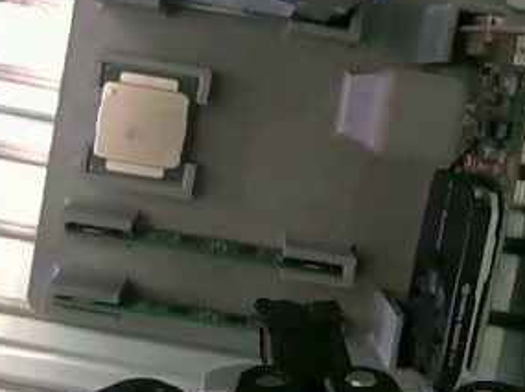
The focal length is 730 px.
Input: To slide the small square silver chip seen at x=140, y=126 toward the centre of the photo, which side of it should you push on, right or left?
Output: Left.
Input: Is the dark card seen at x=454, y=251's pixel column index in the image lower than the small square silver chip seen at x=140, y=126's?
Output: No.
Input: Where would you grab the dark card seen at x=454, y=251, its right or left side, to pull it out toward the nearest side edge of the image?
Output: Right.
